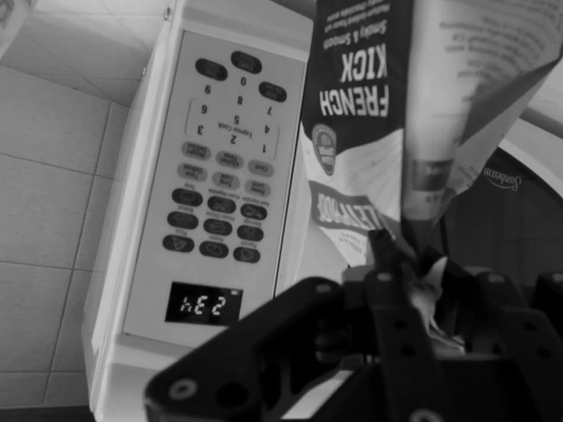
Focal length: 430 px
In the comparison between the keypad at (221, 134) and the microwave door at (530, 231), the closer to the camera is the keypad.
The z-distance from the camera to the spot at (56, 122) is 50.7 cm.
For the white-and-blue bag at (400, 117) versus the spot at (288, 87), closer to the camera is the white-and-blue bag at (400, 117).
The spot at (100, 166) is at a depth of 52.6 cm.
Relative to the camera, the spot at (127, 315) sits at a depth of 21.0 cm.
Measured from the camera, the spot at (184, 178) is 22.8 cm away.
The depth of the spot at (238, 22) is 24.9 cm.
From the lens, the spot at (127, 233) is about 22.6 cm away.
